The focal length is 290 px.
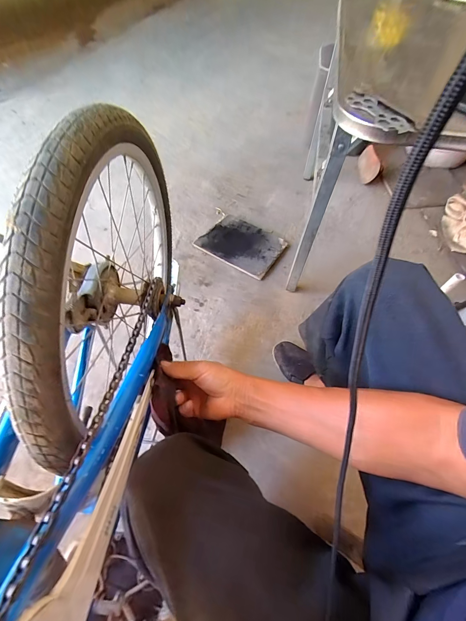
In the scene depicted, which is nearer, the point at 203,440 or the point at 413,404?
the point at 413,404

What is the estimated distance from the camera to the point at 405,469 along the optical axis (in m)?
0.297

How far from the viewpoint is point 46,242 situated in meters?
0.213

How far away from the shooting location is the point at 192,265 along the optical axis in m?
1.005

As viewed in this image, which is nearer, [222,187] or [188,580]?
[188,580]

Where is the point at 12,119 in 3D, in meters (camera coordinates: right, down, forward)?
(-1.253, -1.083, 1.636)

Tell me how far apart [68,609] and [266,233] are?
3.362 ft

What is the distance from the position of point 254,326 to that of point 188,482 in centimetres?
58.4

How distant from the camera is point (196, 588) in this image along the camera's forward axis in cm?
27.8

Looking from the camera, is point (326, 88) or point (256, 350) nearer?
point (256, 350)

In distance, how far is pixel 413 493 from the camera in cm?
33.2

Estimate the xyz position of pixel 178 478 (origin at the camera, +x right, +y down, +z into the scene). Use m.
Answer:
(-0.062, 0.191, 0.328)

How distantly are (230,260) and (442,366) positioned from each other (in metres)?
0.766

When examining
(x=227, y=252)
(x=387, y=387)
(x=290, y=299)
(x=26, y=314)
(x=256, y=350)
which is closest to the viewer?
(x=26, y=314)

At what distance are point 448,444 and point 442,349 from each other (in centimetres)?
10.0

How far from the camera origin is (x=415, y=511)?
341mm

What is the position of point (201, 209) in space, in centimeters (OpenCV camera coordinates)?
(-12.4, -40.3, 115.3)

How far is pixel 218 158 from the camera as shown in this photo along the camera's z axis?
136.7cm

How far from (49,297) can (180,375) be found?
21.4cm

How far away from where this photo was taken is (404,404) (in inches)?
12.15

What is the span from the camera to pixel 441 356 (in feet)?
1.056

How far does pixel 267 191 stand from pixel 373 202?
421 millimetres

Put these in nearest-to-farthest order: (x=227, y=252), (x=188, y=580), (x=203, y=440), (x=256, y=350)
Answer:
(x=188, y=580)
(x=203, y=440)
(x=256, y=350)
(x=227, y=252)
